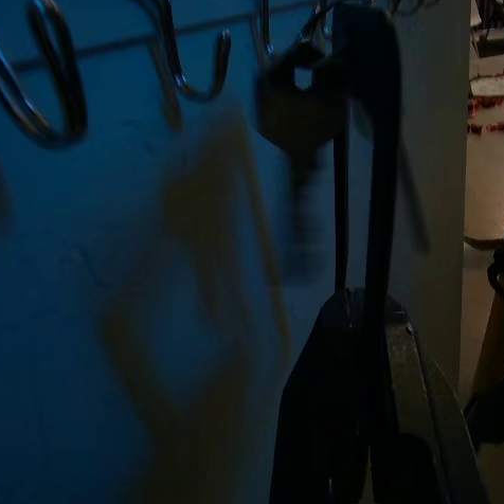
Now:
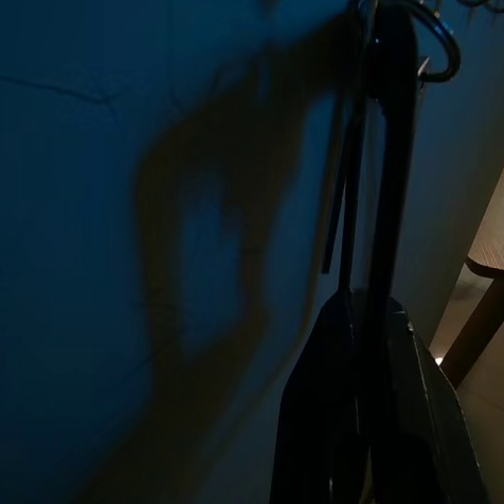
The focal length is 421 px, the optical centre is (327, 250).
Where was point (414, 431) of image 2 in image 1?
on the gripper
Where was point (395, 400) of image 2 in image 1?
on the gripper
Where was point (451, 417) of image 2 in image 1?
on the gripper
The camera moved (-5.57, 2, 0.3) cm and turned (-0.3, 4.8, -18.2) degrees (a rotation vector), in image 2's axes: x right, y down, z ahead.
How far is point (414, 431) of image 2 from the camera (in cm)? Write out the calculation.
In image 1: it moves with the camera, so can't triangulate
Estimated depth ~ 6.4 cm
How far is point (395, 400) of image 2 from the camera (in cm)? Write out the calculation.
In image 1: it moves with the camera, so can't triangulate
Estimated depth ~ 6.8 cm
